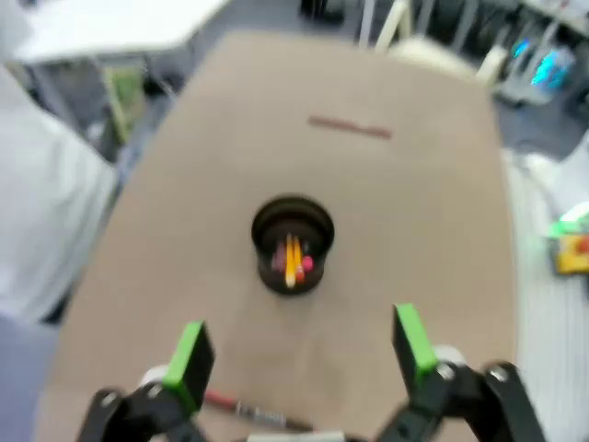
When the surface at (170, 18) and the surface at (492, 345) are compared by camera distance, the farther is the surface at (170, 18).
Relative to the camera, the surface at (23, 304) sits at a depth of 435 mm.
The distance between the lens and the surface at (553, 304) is 528 mm.
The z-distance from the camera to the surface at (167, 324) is 373 mm.
